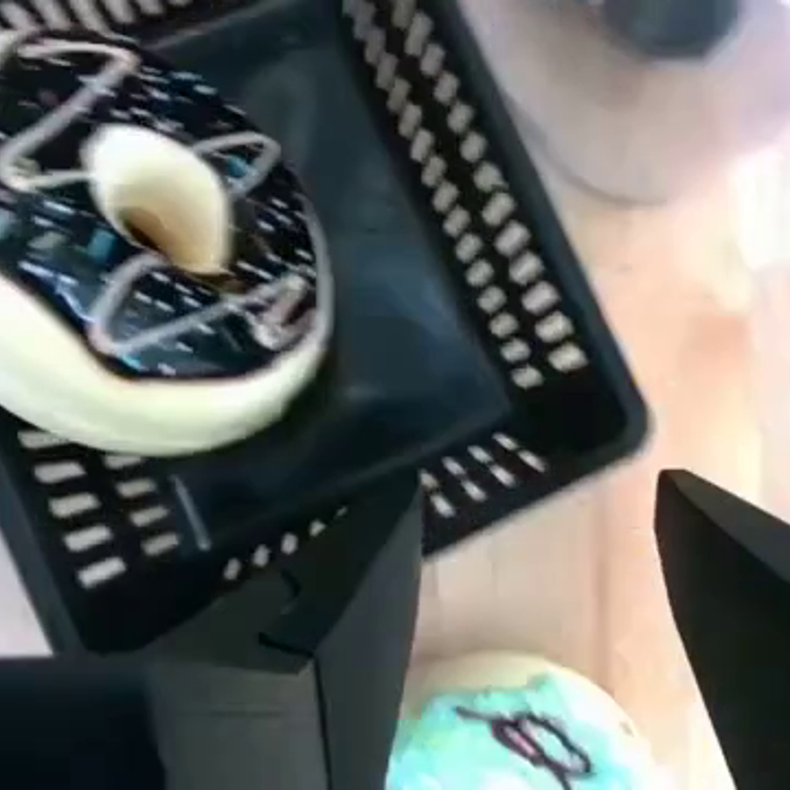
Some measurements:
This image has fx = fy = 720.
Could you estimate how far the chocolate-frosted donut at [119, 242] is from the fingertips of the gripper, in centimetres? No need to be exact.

9 cm

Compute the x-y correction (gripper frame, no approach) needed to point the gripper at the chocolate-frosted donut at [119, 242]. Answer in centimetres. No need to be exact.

left by 8 cm, up by 4 cm

